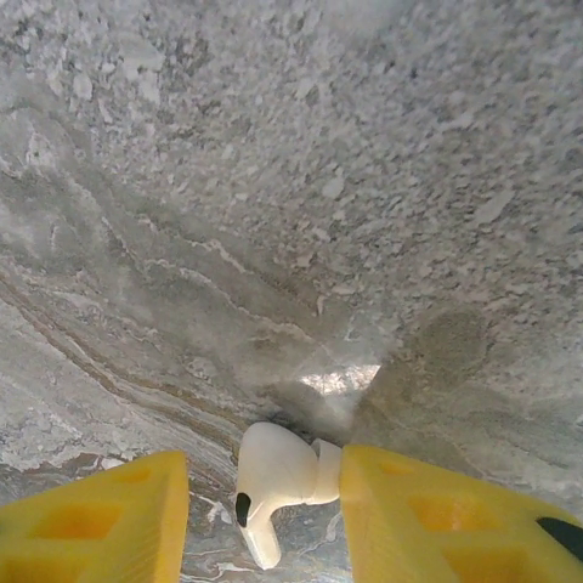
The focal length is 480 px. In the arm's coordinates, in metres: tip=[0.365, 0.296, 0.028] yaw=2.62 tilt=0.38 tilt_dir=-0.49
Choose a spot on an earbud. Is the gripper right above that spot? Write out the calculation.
Earbud: pixel (275, 468)
Going straight down, the gripper lands at: (264, 471)
Error right in the image ≈ 0.003 m
Error up in the image ≈ 0.004 m
Image right, in the arm's axes = (cos(yaw), sin(yaw)) = (cos(2.62), sin(2.62)) = (-0.867, 0.498)
Image up, in the arm's axes = (-sin(yaw), cos(yaw)) = (-0.498, -0.867)
Move = error right × image right + error up × image up = 0.003 × (-0.867, 0.498) + 0.004 × (-0.498, -0.867) = (-0.005, -0.002) m
Goal = tip + move = (0.365, 0.296) + (-0.005, -0.002) = (0.360, 0.294) m
Length of the move = √((-0.005)² + (-0.002)²) = 0.005 m
Lined up (within 0.02 m)? 0.005 < 0.02, so yes
